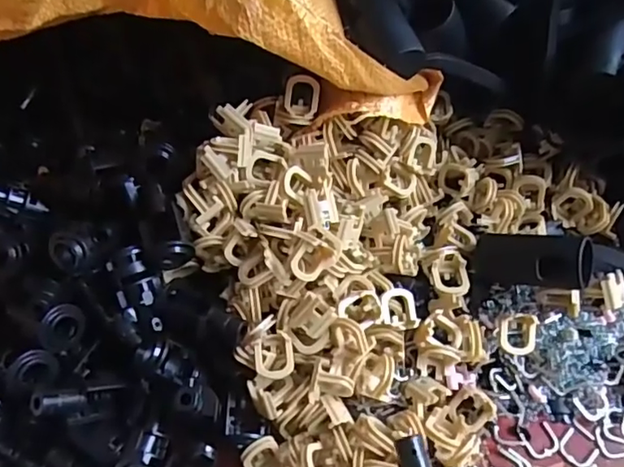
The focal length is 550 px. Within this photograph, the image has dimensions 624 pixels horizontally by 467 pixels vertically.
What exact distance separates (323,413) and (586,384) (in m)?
0.156

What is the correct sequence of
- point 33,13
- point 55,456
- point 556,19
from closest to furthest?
point 33,13 → point 55,456 → point 556,19

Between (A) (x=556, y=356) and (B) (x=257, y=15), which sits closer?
(B) (x=257, y=15)

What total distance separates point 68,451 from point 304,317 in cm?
14.9

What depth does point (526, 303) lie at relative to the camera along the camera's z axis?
35.2 cm

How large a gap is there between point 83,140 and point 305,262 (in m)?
0.202

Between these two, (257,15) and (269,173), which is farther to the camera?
(269,173)

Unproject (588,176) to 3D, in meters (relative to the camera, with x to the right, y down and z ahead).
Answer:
(0.193, -0.040, 0.389)

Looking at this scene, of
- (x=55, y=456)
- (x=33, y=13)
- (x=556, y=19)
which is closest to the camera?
(x=33, y=13)

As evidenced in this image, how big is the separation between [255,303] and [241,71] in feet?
0.511

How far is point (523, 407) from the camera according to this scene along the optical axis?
1.076 ft

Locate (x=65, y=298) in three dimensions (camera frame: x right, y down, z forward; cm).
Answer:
(-14.0, 3.7, 31.3)

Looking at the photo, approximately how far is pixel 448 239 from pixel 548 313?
0.076m

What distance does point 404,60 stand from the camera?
1.072 feet

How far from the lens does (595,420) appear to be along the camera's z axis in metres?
0.323

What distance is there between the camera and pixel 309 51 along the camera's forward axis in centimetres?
29.8

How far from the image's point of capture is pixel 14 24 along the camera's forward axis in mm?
277

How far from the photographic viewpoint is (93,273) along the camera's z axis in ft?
1.063

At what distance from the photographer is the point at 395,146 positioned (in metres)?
0.359

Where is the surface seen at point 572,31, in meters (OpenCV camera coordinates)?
(0.163, -0.127, 0.349)

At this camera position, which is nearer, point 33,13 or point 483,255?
point 33,13

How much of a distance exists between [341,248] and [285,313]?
5.2cm

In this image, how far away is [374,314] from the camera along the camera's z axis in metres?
0.317
